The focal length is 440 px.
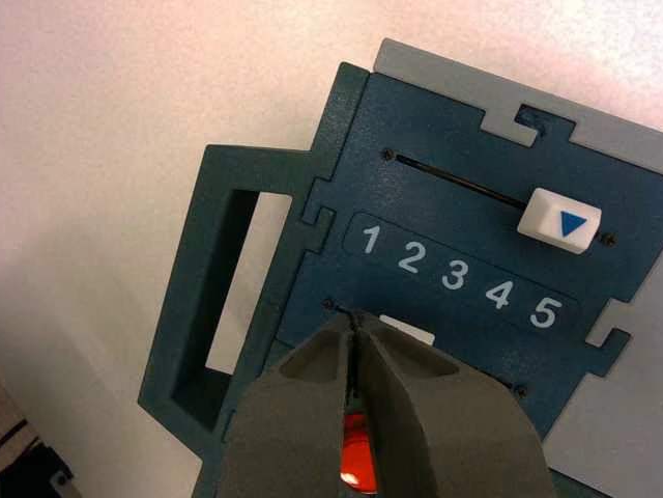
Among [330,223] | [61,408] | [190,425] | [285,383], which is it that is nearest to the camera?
[285,383]

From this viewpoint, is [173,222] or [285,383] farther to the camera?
[173,222]

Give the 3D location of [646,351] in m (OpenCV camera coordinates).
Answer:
(0.097, 0.031, 0.135)

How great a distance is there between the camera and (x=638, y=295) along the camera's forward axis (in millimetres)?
132

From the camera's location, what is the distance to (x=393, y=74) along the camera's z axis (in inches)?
5.34

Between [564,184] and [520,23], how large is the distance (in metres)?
0.11

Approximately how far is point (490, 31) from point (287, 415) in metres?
0.20

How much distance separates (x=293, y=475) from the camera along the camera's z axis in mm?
69

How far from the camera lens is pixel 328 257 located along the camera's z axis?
6.04 inches

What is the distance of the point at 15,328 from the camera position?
32.0cm

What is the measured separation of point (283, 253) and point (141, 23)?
0.18 metres

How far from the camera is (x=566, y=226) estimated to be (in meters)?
0.12

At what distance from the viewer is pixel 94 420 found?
318 millimetres

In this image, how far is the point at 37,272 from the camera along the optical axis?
0.30 meters

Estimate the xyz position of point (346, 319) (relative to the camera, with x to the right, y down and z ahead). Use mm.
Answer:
(4, 20, 126)

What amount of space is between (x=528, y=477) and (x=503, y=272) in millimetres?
79

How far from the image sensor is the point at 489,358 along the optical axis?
0.15 m

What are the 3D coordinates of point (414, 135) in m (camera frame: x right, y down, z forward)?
(0.026, -0.036, 0.138)

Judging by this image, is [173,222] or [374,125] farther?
[173,222]

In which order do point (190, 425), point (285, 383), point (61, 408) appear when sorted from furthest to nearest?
point (61, 408) → point (190, 425) → point (285, 383)

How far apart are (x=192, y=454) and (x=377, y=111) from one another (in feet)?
0.89

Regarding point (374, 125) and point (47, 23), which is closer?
point (374, 125)

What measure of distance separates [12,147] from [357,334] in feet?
0.94
